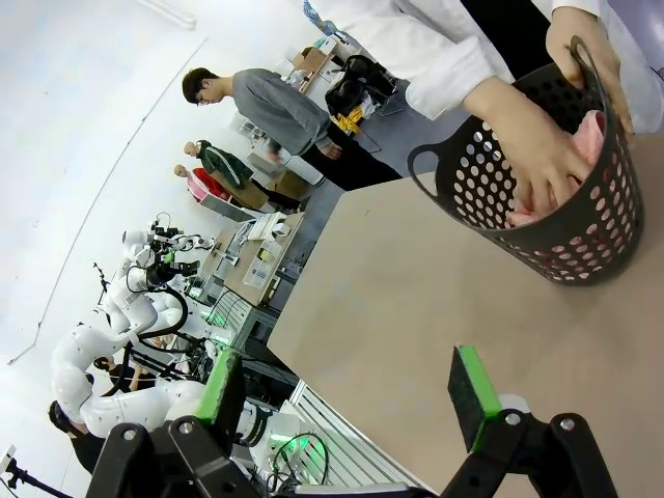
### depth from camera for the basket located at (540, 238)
32 cm

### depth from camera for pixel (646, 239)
36 cm

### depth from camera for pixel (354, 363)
77 cm

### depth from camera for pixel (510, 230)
33 cm

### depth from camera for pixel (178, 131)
373 cm

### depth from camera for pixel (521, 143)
38 cm

